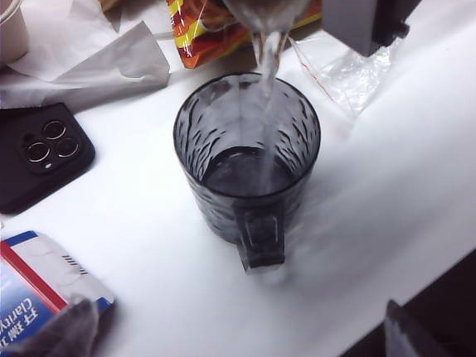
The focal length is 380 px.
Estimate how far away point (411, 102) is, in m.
0.33
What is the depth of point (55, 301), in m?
0.22
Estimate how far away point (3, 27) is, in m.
0.27
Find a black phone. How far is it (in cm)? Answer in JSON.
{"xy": [46, 150], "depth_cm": 27.8}
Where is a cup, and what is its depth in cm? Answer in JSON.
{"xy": [247, 146], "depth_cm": 27.7}
